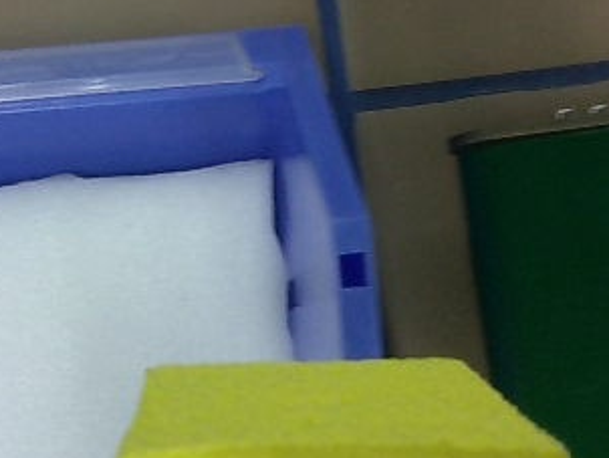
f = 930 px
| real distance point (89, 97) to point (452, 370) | 0.229 m |
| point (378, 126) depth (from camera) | 0.425 m |
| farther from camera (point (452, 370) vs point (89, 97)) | Point (89, 97) |
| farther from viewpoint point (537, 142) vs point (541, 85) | Point (541, 85) |
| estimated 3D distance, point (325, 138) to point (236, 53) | 0.069 m |
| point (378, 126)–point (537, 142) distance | 0.086 m |
